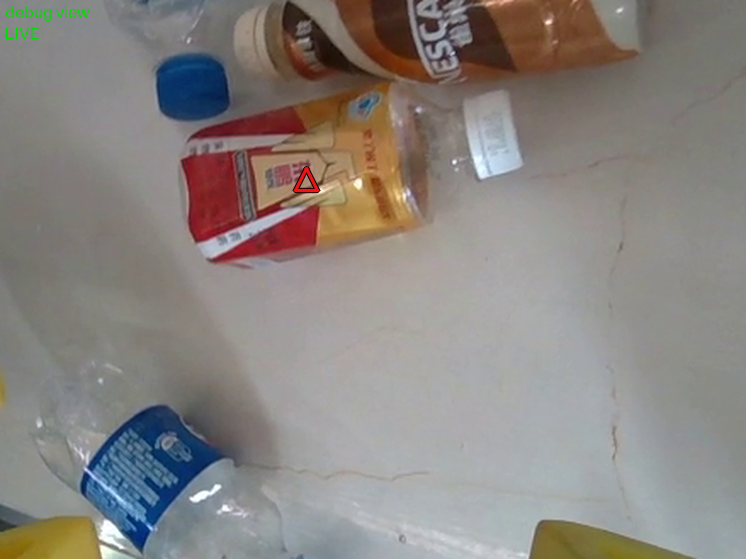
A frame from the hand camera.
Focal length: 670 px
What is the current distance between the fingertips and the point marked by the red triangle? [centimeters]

17.7

